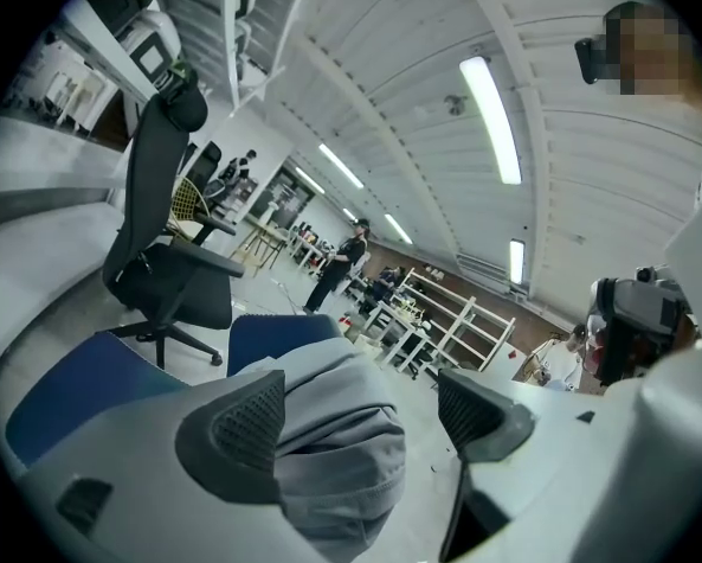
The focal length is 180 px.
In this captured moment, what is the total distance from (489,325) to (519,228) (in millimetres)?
2231

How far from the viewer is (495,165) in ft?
4.995

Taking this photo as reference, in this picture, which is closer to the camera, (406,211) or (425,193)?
(425,193)

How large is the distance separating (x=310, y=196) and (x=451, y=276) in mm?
4435

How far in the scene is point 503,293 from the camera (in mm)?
3388

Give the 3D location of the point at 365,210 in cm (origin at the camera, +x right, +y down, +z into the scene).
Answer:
(37.6, -196.4, 473.7)

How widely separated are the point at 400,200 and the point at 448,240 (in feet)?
4.661

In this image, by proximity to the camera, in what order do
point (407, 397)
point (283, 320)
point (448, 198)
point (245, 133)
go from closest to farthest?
point (283, 320)
point (407, 397)
point (448, 198)
point (245, 133)

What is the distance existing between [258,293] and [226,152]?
4057 millimetres

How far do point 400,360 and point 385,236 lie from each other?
3621mm

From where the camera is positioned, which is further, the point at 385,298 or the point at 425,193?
the point at 385,298

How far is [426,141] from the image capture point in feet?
6.481

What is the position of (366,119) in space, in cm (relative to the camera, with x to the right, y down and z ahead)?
(17.4, -223.8, 197.0)

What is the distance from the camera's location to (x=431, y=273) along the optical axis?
14.985 feet

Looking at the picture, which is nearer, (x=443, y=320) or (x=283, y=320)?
(x=283, y=320)

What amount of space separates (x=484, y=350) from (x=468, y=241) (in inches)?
94.84

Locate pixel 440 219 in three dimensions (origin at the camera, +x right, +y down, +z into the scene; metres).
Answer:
(1.860, -1.299, 3.363)

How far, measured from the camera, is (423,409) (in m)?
1.853

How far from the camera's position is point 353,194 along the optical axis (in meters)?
4.518

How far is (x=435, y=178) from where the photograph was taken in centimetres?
255.1

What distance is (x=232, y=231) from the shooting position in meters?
0.946

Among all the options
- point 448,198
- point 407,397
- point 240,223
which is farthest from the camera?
point 240,223

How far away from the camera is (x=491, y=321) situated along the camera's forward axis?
3208mm
